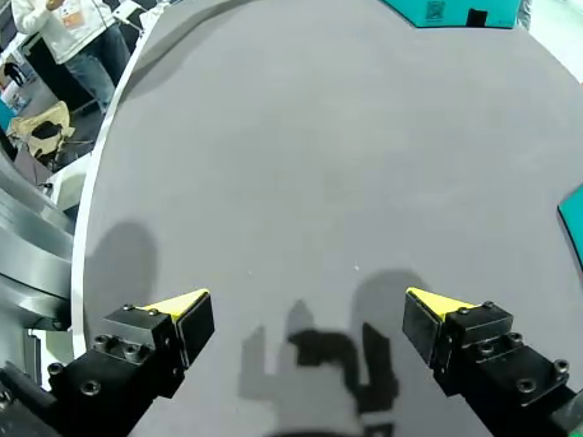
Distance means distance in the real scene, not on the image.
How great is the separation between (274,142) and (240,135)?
49 millimetres

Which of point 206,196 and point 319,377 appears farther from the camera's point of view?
point 206,196

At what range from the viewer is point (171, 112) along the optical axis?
0.38 m

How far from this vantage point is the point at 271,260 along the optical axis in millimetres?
255

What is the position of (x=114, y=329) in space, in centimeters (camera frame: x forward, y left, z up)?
(6.6, 5.5, -3.5)

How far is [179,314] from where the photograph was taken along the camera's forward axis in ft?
0.27

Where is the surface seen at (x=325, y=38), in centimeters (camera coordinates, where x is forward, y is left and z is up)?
(39.2, -5.7, 31.1)

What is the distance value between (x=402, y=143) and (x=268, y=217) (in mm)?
170

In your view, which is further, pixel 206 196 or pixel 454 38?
pixel 454 38

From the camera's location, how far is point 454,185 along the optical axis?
24.7cm

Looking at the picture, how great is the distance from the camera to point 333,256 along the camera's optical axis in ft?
0.80

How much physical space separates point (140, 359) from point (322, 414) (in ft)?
0.64

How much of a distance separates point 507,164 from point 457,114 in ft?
0.31

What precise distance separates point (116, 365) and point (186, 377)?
212 millimetres

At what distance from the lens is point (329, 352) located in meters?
0.21

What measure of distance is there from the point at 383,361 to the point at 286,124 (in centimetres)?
28.2

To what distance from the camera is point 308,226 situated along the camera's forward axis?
0.859ft

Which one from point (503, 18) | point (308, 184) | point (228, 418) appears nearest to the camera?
point (228, 418)

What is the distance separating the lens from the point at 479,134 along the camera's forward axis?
26.5 centimetres

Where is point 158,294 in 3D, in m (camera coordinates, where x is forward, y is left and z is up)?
(0.262, 0.144, -0.085)

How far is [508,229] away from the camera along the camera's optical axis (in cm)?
21.5

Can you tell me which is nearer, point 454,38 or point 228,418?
point 228,418

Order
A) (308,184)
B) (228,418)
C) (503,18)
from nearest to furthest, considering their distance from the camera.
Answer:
(228,418), (308,184), (503,18)
